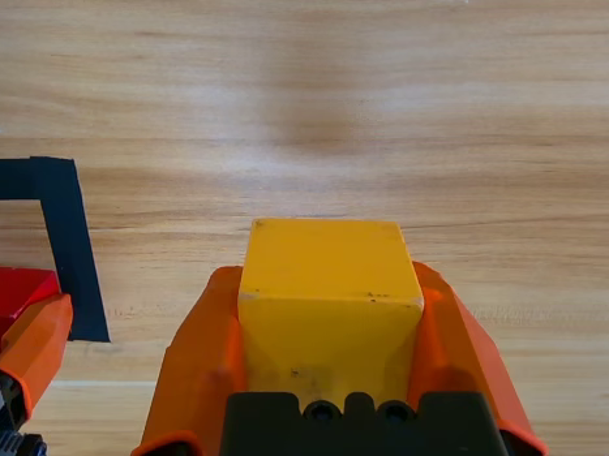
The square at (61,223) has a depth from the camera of 24.3 centimetres.
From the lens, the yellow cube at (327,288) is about 11.6 centimetres away.
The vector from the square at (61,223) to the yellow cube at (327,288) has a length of 17.6 centimetres.
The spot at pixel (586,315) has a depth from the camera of 26.8 centimetres.
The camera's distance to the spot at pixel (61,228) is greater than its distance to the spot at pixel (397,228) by 10.6 centimetres.
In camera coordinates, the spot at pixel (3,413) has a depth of 17.9 centimetres.
